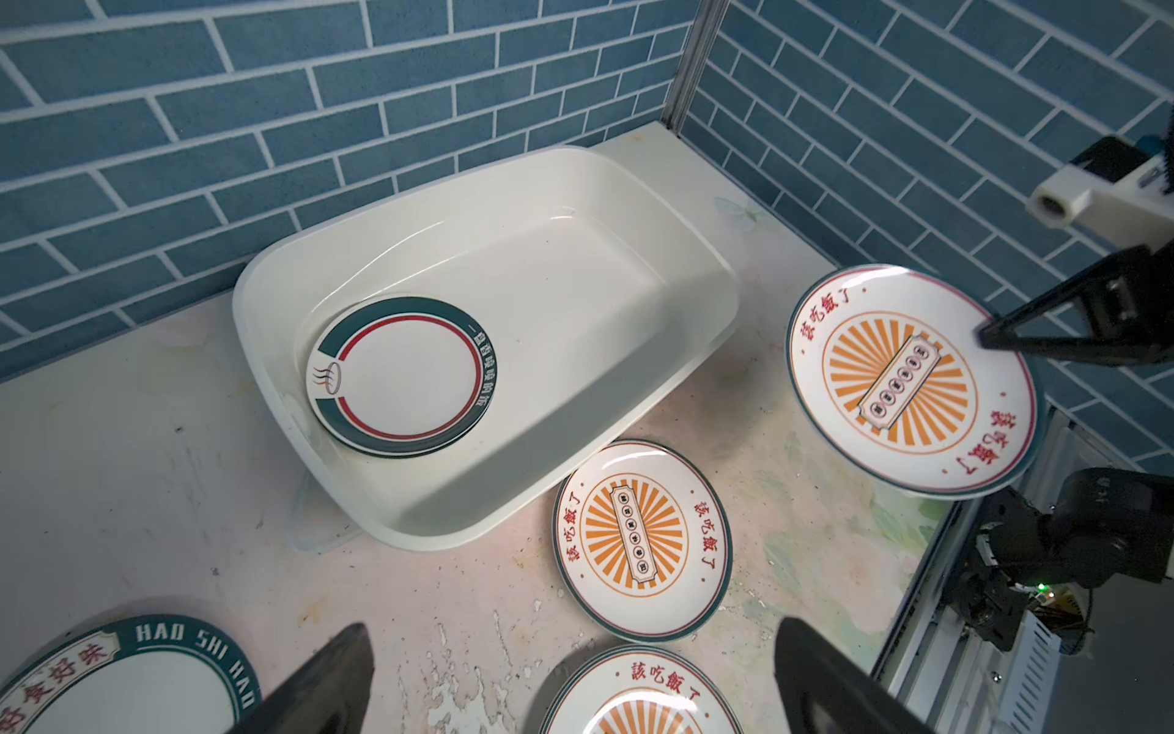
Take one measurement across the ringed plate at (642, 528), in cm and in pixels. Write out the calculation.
True span: about 17.6 cm
Edges: (577, 597), (711, 487)
Span in pixels = sqrt((711 - 577)^2 + (597 - 487)^2) = 173 px
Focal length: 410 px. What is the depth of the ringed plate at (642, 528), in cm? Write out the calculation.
Depth = focal length * true span / span in pixels = 410 * 17.6 / 173 = 41.7 cm
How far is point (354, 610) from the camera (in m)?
0.341
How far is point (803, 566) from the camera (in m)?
0.430
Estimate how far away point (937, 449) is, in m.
0.293
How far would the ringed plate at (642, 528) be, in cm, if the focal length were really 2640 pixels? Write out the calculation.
Depth = focal length * true span / span in pixels = 2640 * 17.6 / 173 = 268.6 cm
